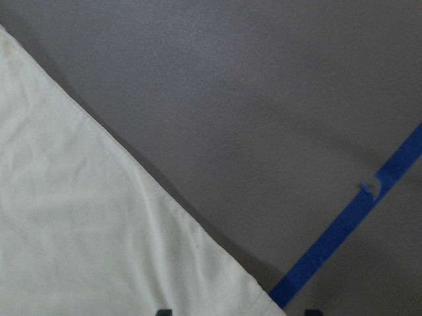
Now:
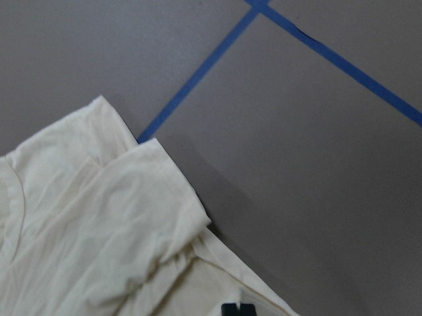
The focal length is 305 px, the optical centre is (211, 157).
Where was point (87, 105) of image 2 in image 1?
out of view
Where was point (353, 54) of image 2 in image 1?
out of view
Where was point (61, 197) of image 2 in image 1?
out of view
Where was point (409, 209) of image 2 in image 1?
out of view
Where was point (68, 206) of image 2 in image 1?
out of view
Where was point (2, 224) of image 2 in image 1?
out of view
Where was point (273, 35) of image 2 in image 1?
out of view
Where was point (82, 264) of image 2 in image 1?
out of view
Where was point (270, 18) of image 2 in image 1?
out of view
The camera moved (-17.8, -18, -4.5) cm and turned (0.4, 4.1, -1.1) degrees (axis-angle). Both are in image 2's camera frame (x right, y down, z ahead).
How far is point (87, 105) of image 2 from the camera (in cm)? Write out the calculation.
Same point in image 1: out of view, so can't triangulate
Depth ≈ 32.2 cm
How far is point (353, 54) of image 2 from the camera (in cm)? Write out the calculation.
Same point in image 1: out of view, so can't triangulate
Depth ≈ 28.0 cm
